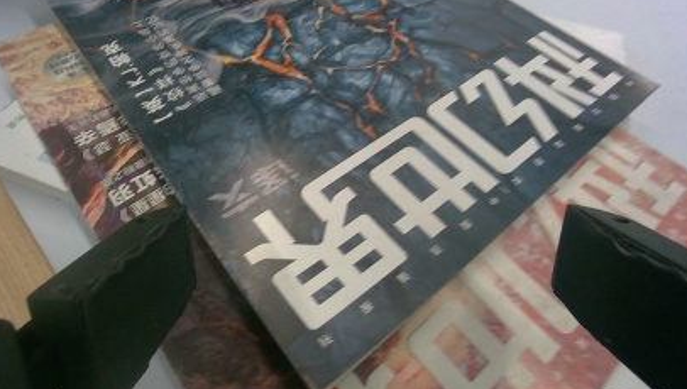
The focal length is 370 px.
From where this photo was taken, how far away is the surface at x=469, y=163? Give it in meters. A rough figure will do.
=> Roughly 0.13 meters.
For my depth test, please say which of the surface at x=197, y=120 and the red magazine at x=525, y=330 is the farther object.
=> It's the surface at x=197, y=120.
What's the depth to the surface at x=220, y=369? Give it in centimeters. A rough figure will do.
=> Somewhere near 11 centimeters.
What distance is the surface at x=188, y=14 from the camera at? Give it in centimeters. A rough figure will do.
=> 17 centimeters or so.
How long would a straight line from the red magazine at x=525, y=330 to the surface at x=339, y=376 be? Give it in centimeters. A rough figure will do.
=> They're about 6 centimeters apart.
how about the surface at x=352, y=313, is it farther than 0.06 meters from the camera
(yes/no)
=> yes
